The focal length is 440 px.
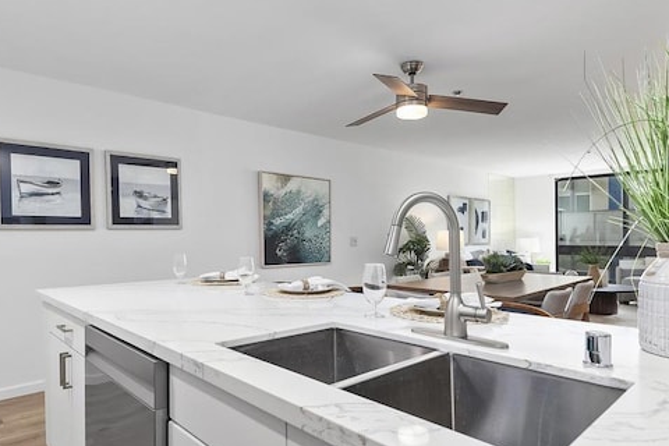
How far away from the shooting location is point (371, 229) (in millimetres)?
6008

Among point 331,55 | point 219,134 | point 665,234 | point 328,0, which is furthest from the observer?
point 219,134

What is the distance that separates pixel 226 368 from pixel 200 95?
10.8 ft

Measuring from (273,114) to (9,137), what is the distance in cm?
221

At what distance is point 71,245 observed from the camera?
328 cm

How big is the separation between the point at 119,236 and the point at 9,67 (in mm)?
1412

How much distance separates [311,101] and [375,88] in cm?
63

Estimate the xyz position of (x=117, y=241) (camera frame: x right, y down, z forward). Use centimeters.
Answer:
(-180, 16, 353)

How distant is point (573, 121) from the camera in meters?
4.77

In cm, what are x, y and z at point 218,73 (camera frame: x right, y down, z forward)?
(-87, -111, 323)

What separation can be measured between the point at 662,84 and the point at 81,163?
3.58 m

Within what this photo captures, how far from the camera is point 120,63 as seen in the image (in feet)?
9.78

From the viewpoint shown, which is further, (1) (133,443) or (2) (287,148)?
(2) (287,148)

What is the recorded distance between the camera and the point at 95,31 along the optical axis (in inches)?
99.6

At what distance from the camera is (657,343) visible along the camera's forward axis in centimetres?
91

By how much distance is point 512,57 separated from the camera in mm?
3060

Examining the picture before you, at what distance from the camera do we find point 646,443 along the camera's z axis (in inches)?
21.6

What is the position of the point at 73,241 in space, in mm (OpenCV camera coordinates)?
(-2030, 146, 3290)

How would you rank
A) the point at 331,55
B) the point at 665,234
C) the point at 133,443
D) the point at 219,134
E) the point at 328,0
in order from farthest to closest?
the point at 219,134 → the point at 331,55 → the point at 328,0 → the point at 133,443 → the point at 665,234

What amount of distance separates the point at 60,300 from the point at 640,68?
2.03 metres

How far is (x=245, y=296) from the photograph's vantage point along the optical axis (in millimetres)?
1816

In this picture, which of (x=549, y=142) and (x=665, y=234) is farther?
(x=549, y=142)
